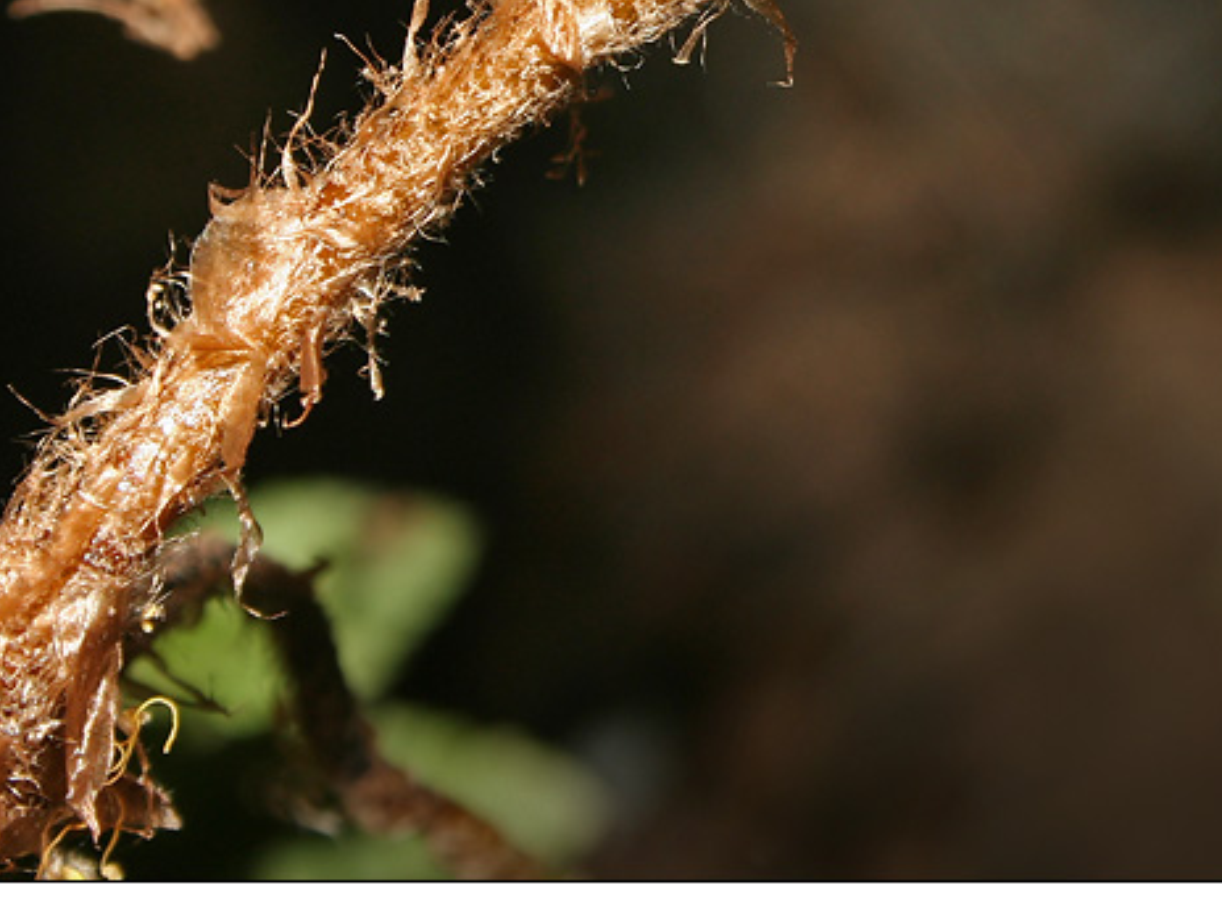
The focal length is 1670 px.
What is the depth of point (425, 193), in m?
0.071
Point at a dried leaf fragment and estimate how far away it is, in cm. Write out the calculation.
Position in the image: (143, 1)
Endpoints: (14, 1), (206, 9)
Apparent size = sqrt((206 - 14)**2 + (9 - 1)**2) = 192 px
Real size ~ 1.1 cm
Distance from the camera = focal length * real size / apparent size = 1670 * 1.1 / 192 = 9.6 cm
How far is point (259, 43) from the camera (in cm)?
9.9
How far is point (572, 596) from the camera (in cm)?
12.7
